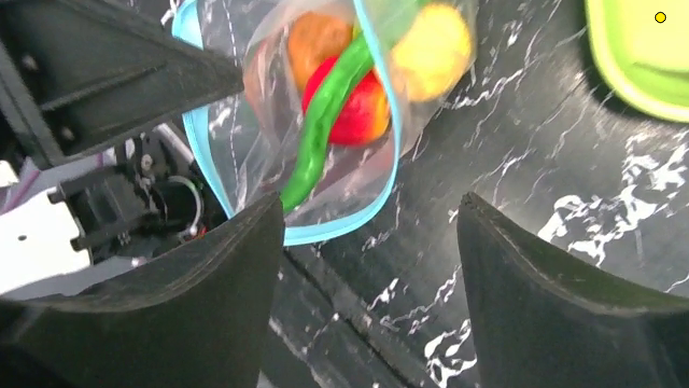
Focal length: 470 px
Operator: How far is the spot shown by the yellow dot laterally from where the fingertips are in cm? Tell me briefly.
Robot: About 22.7 cm right, I think.
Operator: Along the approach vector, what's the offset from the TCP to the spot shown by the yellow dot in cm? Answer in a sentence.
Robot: I'd say 22.1 cm.
